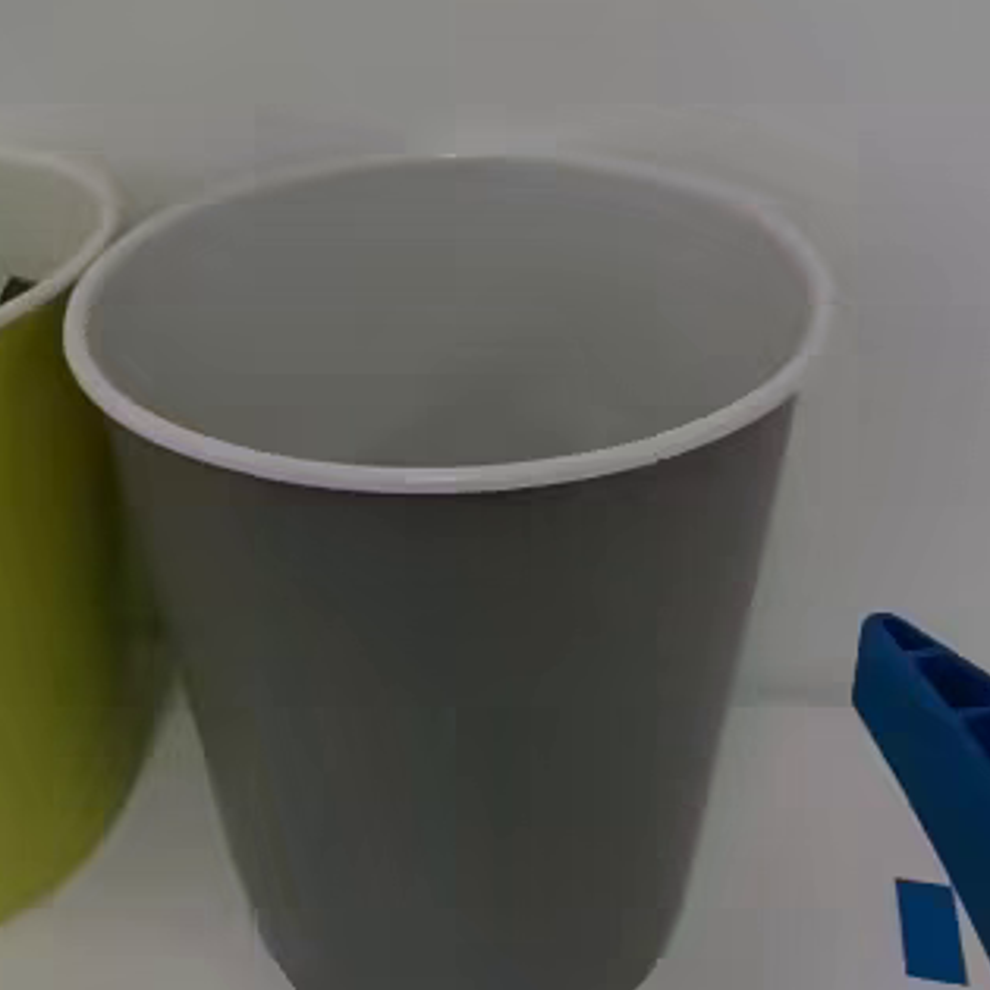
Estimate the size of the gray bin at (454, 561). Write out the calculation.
True span: about 27.5 cm
Opposite edges: (283, 970), (487, 159)
Span in the image = sqrt((487 - 283)^2 + (970 - 159)^2) = 836 px
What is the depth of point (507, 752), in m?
0.307
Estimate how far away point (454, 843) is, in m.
0.325
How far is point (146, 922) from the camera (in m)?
0.427
